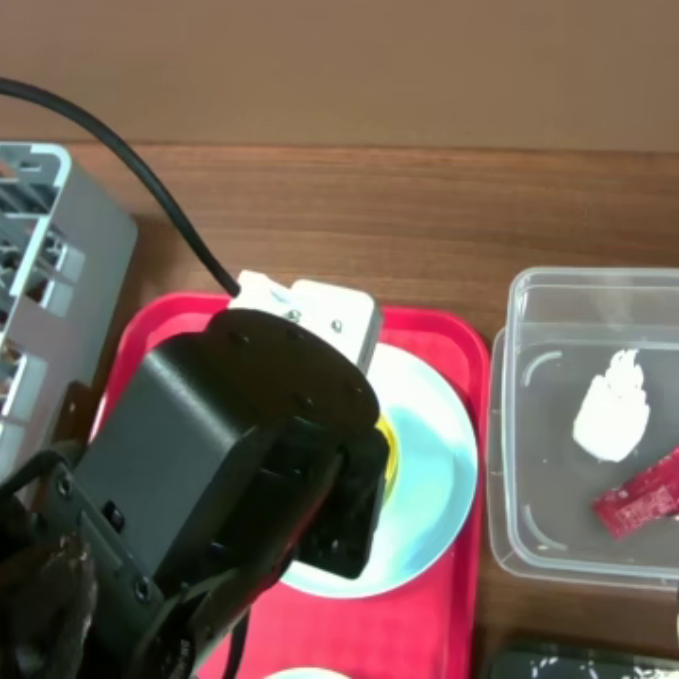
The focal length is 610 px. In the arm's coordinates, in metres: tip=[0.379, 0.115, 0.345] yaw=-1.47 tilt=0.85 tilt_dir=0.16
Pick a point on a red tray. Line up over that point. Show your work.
Red tray: pixel (395, 634)
Spot straight below the gripper: (422, 601)
Gap right in the picture ~ -0.019 m
Gap up in the picture ~ -0.020 m
Picture right, in the arm's axes = (cos(yaw), sin(yaw)) = (cos(-1.47), sin(-1.47)) = (0.101, -0.995)
Picture up, in the arm's axes = (-sin(yaw), cos(yaw)) = (0.995, 0.101)
Move = gap right * picture right + gap up * picture up = -0.019 * (0.101, -0.995) + (-0.020) * (0.995, 0.101) = (-0.022, 0.017) m
New position = tip + move = (0.379, 0.115) + (-0.022, 0.017) = (0.357, 0.132) m
Distance to move = sqrt((-0.022)**2 + 0.017**2) = 0.028 m
Lined up before the move (within 0.02 m)? 0.028 >= 0.02, so no
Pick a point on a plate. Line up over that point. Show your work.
Plate: pixel (427, 506)
Spot straight below the gripper: (422, 601)
Gap right in the picture ~ 0.004 m
Gap up in the picture ~ 0.063 m
Picture right, in the arm's axes = (cos(yaw), sin(yaw)) = (cos(-1.47), sin(-1.47)) = (0.101, -0.995)
Picture up, in the arm's axes = (-sin(yaw), cos(yaw)) = (0.995, 0.101)
Move = gap right * picture right + gap up * picture up = 0.004 * (0.101, -0.995) + 0.063 * (0.995, 0.101) = (0.063, 0.002) m
New position = tip + move = (0.379, 0.115) + (0.063, 0.002) = (0.442, 0.117) m
Distance to move = sqrt(0.063**2 + 0.002**2) = 0.063 m
Lined up before the move (within 0.02 m)? 0.063 >= 0.02, so no
